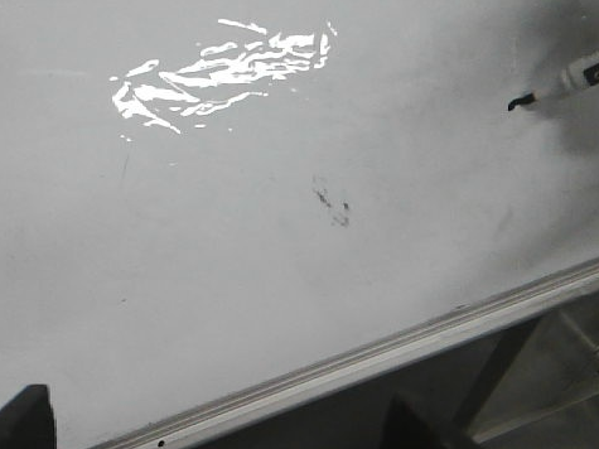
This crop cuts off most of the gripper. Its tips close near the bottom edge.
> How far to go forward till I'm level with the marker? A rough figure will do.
9 inches
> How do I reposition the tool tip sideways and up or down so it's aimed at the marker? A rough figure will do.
8 inches right / 2 inches up
